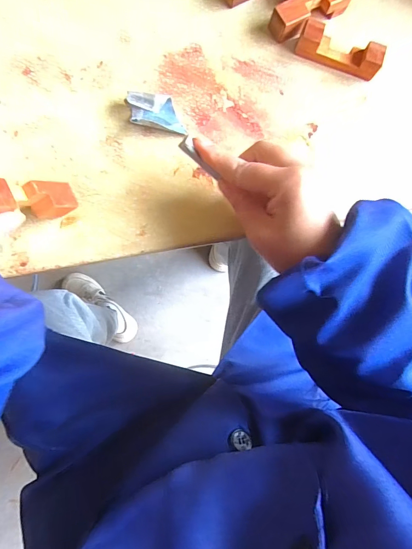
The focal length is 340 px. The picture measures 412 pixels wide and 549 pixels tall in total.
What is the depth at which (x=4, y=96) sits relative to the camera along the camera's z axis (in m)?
0.29

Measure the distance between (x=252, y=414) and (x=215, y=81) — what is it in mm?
308

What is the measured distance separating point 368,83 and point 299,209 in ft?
0.65

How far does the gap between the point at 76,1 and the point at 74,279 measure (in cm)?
68.4

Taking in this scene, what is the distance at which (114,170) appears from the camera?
11.53 inches

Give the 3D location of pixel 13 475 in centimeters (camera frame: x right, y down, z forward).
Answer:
(-34.2, 35.7, 61.2)

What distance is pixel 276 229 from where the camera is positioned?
0.751ft

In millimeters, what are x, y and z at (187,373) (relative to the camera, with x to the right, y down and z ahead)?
(-22, 119, 414)

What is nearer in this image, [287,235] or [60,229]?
[287,235]

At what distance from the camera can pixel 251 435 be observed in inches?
12.34

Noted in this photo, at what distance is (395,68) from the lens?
327 mm

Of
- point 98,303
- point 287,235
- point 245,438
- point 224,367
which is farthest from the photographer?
point 98,303

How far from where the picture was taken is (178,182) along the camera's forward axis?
0.30 meters

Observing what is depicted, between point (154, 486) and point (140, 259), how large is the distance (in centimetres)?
78.9

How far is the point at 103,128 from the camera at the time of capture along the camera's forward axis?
0.30 metres

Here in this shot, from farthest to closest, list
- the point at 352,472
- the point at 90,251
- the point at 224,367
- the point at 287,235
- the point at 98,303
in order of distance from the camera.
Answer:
the point at 98,303 > the point at 224,367 > the point at 90,251 > the point at 287,235 > the point at 352,472

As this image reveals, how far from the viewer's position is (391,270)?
0.749ft

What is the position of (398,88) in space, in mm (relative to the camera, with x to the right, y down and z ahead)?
(181, -175, 325)

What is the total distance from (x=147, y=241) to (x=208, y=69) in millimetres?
168

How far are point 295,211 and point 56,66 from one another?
0.25 meters

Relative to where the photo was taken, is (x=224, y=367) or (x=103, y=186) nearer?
(x=103, y=186)

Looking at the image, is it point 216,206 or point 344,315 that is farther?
point 216,206

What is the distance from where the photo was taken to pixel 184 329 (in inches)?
37.75
